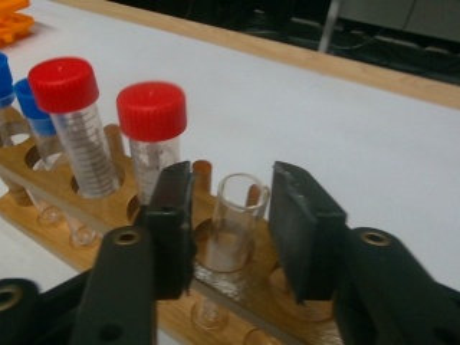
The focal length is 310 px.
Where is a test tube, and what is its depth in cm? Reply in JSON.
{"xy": [62, 76], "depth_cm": 9.8}
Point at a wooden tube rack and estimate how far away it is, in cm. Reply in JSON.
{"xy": [259, 302], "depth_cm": 8.2}
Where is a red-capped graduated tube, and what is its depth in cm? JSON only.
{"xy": [151, 102], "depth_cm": 8.9}
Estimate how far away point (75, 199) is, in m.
0.124
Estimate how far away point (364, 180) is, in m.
0.246
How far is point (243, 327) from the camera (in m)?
0.155
